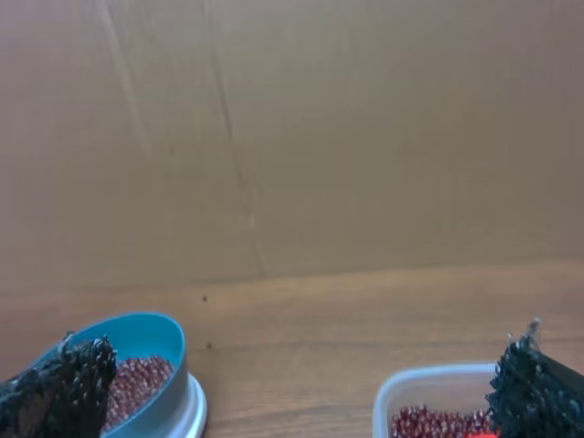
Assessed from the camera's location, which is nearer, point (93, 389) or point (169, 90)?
point (93, 389)

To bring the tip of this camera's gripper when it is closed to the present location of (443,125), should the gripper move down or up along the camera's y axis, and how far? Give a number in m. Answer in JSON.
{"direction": "up", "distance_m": 0.159}

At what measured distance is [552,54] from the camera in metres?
0.46

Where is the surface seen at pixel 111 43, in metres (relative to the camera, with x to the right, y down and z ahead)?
(-0.242, -0.236, 0.537)

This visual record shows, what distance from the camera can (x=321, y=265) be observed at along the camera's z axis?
643 mm

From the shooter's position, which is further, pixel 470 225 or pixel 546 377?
pixel 470 225

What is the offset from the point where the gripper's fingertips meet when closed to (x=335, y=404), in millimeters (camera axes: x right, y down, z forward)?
(43, 164, 326)

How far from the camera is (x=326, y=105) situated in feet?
1.74

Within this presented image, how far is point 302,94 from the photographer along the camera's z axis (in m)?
0.53

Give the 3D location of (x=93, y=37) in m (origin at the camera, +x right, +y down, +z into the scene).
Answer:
(-0.267, -0.245, 0.537)

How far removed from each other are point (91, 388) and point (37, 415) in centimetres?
1.7

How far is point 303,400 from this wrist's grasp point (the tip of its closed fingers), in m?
0.38

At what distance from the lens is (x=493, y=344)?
1.478ft

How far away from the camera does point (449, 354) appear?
1.482 feet

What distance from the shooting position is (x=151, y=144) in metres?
0.59

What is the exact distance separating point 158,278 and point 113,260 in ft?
0.27

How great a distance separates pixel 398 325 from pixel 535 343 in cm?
15.8

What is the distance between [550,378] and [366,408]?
37.7 cm

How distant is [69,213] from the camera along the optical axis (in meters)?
0.67

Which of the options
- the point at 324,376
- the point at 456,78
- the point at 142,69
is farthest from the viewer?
the point at 142,69

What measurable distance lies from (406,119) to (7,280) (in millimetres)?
769

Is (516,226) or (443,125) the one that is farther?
(516,226)

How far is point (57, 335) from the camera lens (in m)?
0.63

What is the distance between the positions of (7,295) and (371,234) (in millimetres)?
699

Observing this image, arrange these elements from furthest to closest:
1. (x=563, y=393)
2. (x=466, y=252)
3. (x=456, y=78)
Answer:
(x=466, y=252), (x=456, y=78), (x=563, y=393)

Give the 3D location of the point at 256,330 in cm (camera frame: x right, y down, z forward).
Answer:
(-4.9, 15.5, 55.2)

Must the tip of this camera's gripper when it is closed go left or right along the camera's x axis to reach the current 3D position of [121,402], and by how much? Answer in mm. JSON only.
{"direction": "left", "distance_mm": 177}
